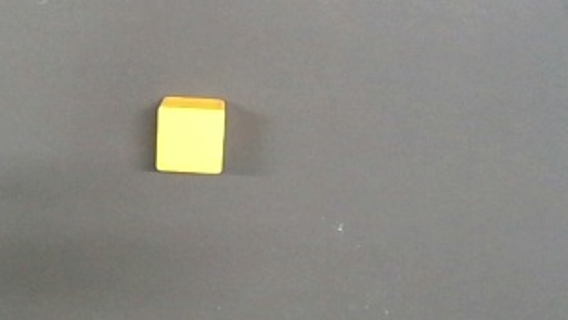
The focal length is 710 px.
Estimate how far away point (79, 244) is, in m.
0.611
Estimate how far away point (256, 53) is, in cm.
58.0
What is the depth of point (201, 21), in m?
0.575
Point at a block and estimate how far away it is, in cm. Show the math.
Pixel: (187, 136)
Edges: (154, 135), (227, 135)
Size in pixels = 227 − 154 = 73 px
Real size ≈ 5.5 cm
Distance from the camera = focal length × real size ÷ size in pixels = 710 × 5.5 ÷ 73 = 53.5 cm
